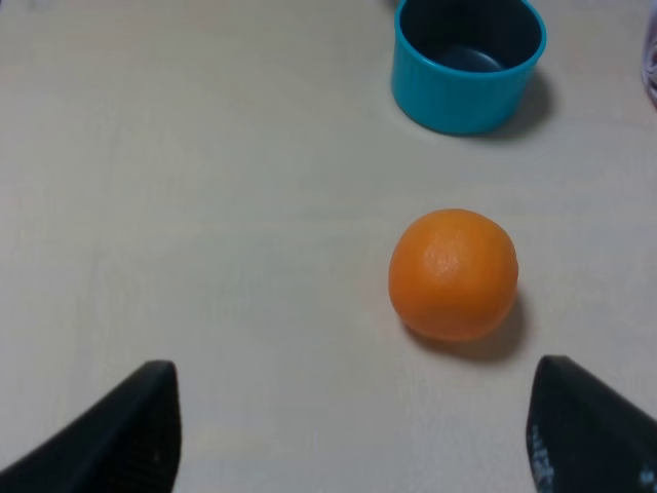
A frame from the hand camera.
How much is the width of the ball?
74 mm
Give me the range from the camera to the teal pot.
503 mm
